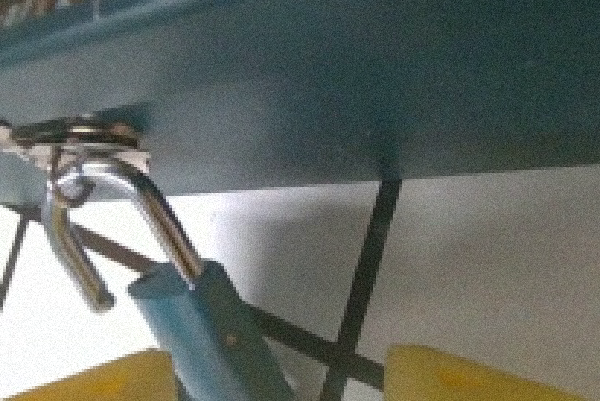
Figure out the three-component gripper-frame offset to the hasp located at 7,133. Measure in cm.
Left by 3.3 centimeters, up by 3.8 centimeters, forward by 0.3 centimeters.
